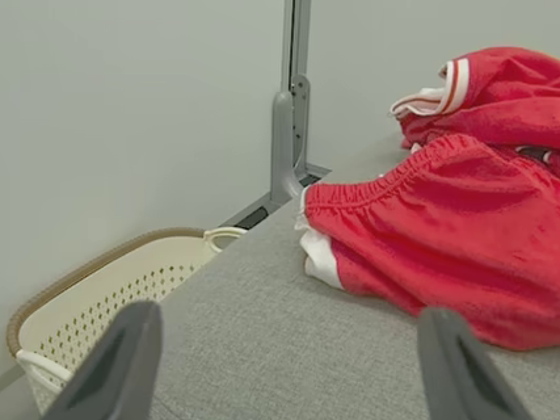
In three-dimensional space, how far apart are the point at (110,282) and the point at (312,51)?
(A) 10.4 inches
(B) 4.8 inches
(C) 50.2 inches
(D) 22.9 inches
(D) 22.9 inches
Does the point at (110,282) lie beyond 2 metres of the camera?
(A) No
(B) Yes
(A) No
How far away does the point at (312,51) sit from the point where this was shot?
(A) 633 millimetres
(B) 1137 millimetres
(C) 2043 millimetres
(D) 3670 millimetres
(B) 1137 millimetres
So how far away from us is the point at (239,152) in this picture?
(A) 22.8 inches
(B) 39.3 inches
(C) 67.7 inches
(B) 39.3 inches
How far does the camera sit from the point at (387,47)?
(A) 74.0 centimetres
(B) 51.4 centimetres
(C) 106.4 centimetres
(C) 106.4 centimetres
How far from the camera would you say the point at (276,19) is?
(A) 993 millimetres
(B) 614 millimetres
(A) 993 millimetres
